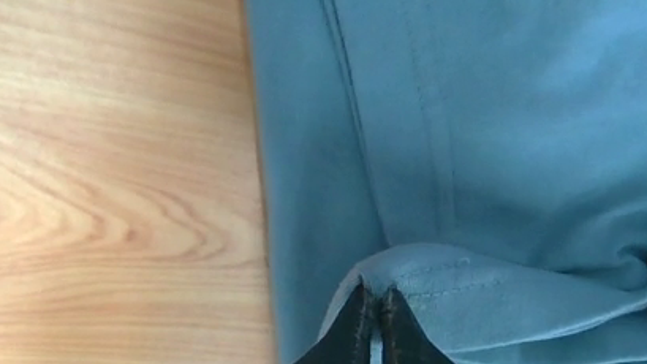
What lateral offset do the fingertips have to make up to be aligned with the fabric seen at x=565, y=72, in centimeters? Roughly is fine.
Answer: right: 5 centimeters
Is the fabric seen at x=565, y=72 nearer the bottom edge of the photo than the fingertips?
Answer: no
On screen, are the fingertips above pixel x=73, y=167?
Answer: no
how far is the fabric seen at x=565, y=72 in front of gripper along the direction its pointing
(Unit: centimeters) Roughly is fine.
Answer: 7 centimeters
